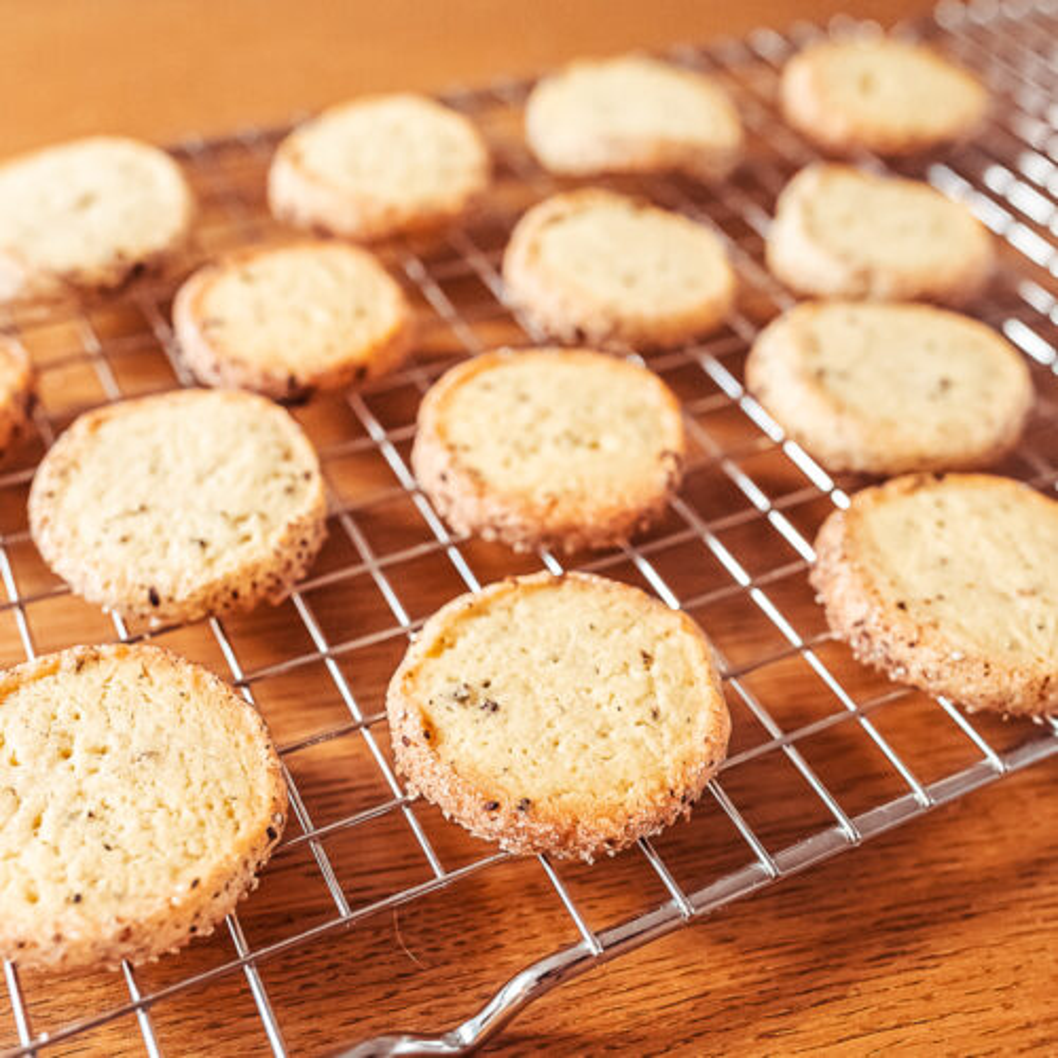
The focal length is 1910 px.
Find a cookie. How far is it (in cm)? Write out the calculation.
Position in the image: (559, 714)
Edges: (386, 705), (728, 722)
Size in the image = √((728 − 386)² + (722 − 705)²) = 342 px
True size ≈ 5.0 cm
Depth = focal length × true size ÷ size in the image = 1910 × 5.0 ÷ 342 = 27.9 cm
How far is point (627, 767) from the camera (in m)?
0.27
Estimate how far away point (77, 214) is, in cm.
35.8
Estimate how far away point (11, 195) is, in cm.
36.4
